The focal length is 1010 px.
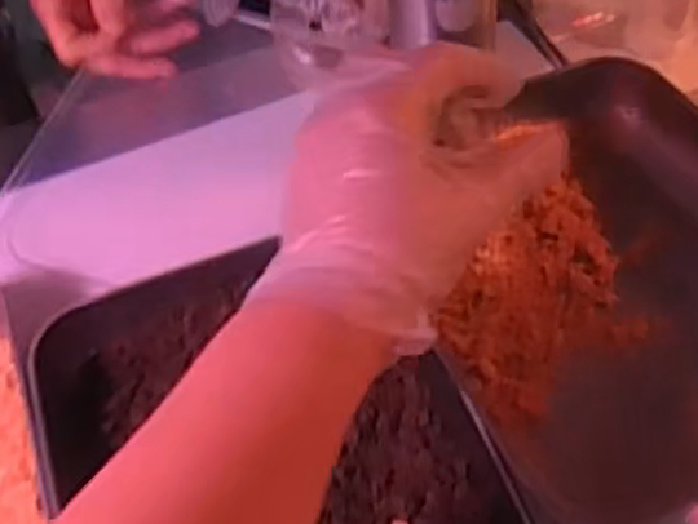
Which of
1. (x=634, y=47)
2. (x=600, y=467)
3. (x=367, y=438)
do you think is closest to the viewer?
(x=600, y=467)

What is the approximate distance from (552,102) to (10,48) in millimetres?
549

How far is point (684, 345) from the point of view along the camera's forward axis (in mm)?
481

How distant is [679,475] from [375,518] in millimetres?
147

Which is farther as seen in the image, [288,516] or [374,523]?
[374,523]

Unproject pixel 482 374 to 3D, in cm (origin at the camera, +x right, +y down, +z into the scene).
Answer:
(6.4, 5.4, 47.3)

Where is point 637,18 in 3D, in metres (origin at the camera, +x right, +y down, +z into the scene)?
(0.355, -0.300, 1.217)

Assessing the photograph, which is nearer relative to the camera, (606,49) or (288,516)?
(288,516)

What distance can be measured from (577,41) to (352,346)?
1021 millimetres

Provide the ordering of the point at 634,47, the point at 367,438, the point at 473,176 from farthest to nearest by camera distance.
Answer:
the point at 634,47 → the point at 367,438 → the point at 473,176

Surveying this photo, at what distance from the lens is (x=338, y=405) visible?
327 mm

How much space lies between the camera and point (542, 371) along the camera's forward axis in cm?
48.2

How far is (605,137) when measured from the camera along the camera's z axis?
577mm

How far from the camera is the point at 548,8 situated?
1293 millimetres

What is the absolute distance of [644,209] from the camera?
55.2cm

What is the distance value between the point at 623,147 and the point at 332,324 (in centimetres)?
30.1

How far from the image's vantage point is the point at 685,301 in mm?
497

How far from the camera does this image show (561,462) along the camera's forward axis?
455 mm

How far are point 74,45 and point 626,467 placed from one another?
1.630 feet

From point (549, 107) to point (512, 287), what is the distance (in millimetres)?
135

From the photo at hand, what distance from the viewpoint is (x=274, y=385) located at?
0.31 meters

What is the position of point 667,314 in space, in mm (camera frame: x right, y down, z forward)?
(160, 26, 495)

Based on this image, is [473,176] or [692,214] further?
[692,214]
